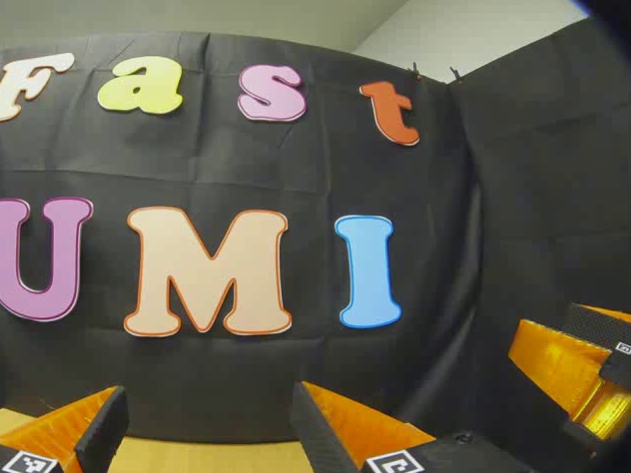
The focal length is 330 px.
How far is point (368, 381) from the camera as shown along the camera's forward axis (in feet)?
2.252

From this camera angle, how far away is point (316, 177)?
729mm

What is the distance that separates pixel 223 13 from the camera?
1613 mm

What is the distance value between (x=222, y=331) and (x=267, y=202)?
0.321 m

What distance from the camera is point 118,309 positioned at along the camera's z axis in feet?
1.704

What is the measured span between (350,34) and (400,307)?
6.858ft

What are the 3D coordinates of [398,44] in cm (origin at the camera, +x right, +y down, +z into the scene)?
(61.6, -127.2, 156.3)

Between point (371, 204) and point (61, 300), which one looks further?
point (371, 204)

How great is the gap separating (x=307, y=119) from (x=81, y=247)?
2.046 feet

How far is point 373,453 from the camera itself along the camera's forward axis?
3.22 inches

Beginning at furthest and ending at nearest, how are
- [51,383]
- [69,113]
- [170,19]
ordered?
[170,19], [69,113], [51,383]

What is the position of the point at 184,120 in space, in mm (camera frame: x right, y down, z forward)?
(-282, -311, 645)

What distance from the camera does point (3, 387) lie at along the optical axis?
393mm

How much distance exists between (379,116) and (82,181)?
788 mm

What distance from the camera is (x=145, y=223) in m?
0.562

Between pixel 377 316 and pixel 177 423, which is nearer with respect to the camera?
pixel 177 423

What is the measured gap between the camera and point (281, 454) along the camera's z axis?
0.545 meters

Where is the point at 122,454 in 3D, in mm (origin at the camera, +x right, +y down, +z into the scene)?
(-349, 521, 421)

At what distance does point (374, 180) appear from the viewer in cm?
78.6

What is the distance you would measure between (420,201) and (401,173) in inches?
3.76

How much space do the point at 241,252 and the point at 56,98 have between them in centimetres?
66.5

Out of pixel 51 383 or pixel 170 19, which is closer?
pixel 51 383

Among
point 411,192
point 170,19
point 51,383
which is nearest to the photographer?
point 51,383
